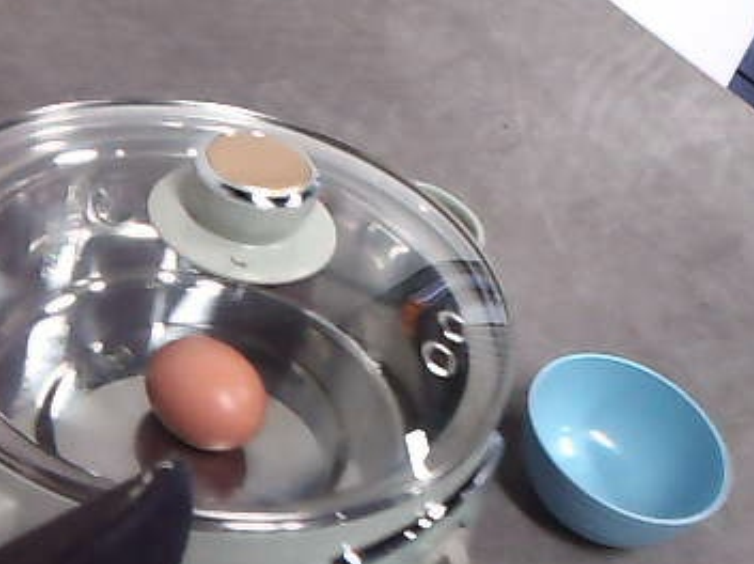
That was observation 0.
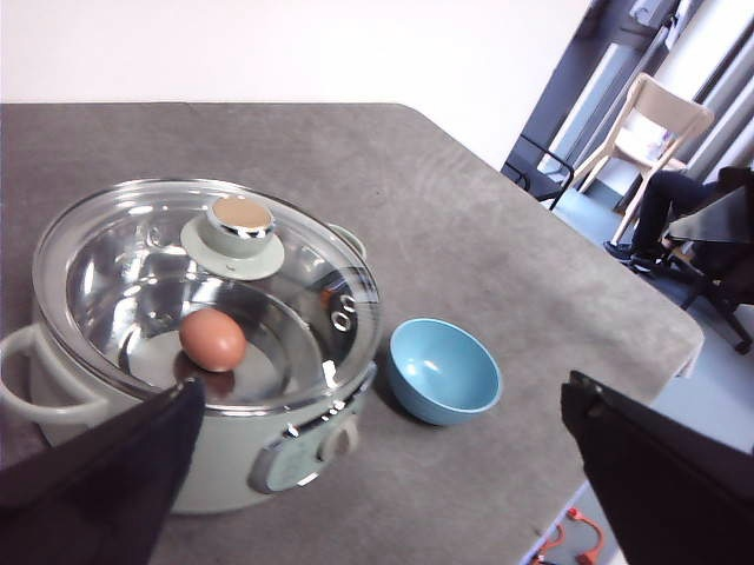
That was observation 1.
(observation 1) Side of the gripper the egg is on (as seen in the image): left
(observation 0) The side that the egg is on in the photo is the left.
